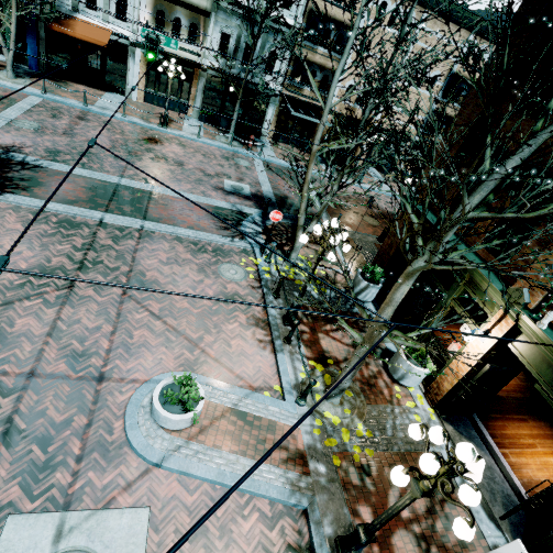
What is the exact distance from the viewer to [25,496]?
18.6 ft

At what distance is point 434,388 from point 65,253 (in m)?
11.4

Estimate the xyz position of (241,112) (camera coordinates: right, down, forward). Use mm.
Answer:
(-2532, -11787, 25632)

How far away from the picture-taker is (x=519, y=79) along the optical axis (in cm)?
911

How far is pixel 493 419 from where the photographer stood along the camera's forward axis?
10295mm

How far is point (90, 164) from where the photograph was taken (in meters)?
15.2

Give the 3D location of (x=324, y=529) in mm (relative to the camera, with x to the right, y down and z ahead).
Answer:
(909, 4753, 6508)

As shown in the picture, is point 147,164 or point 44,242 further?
point 147,164

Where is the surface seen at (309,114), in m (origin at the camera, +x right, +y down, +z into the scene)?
(2.49, -12.16, 26.72)

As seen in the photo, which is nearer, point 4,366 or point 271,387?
point 4,366

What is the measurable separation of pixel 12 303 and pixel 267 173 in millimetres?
15867

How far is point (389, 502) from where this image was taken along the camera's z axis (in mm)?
7337

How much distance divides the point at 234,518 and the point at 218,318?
5.14 metres

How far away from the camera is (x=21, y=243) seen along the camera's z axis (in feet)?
33.3

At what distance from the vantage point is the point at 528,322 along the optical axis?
7639 millimetres

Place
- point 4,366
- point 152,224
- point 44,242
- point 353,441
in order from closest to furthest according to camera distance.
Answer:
point 4,366 < point 353,441 < point 44,242 < point 152,224

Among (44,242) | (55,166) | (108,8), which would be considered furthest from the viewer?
(108,8)

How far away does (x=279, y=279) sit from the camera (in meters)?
11.4

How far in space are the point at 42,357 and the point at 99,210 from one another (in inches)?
261

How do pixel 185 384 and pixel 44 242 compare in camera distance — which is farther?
pixel 44 242

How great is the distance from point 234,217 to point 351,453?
35.2ft

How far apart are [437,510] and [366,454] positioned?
1.79 meters

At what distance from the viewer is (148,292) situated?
1019 centimetres
